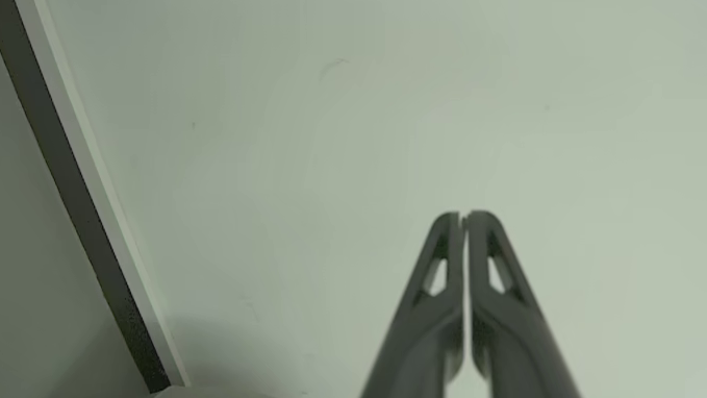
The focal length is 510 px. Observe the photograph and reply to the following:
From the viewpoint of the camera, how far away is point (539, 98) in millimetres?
554

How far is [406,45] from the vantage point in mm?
550

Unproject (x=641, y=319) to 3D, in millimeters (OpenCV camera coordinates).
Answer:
(426, 181, 694)

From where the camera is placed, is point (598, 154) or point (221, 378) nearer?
point (598, 154)

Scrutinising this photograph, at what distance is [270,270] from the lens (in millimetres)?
754

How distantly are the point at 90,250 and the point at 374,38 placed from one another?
509 millimetres

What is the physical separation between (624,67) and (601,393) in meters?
0.55

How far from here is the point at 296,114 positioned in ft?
2.03

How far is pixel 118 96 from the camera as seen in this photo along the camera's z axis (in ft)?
2.13

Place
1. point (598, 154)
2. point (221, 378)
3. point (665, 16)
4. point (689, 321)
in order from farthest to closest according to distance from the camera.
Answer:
1. point (221, 378)
2. point (689, 321)
3. point (598, 154)
4. point (665, 16)

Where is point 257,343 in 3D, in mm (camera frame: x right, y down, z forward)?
(-145, 225, 840)

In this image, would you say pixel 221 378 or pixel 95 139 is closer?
pixel 95 139

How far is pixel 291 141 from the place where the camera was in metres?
0.64

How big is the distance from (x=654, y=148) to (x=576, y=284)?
8.93 inches

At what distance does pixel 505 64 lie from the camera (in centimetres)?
54.0

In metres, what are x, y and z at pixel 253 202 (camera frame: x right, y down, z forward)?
(-0.126, 0.004, 0.697)

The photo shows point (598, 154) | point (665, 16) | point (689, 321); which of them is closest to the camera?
point (665, 16)

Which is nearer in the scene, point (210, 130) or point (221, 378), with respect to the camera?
point (210, 130)

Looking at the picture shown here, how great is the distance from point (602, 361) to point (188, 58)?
2.357 ft

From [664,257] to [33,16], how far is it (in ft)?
2.67

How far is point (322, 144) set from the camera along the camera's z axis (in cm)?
63.3

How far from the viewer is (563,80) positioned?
1.762 ft

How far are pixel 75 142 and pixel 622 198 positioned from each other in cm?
68.2
